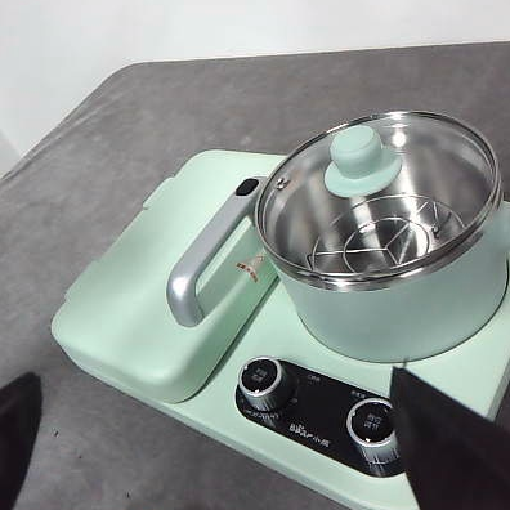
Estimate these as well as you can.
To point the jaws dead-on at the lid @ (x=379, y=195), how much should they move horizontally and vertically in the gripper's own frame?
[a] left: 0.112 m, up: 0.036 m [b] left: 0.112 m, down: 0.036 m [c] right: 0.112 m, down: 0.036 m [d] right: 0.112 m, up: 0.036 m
c

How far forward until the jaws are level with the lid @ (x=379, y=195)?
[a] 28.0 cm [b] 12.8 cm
a

